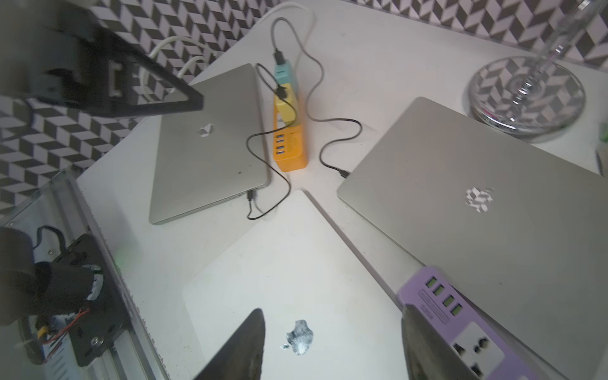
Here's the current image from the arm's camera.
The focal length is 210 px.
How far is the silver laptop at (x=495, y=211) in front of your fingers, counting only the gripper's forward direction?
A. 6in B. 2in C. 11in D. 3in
A.
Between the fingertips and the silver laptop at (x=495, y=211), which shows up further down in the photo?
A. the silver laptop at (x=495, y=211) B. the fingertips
B.
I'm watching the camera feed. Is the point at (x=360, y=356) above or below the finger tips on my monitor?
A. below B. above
A.
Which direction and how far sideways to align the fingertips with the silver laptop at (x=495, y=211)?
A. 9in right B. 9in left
A.
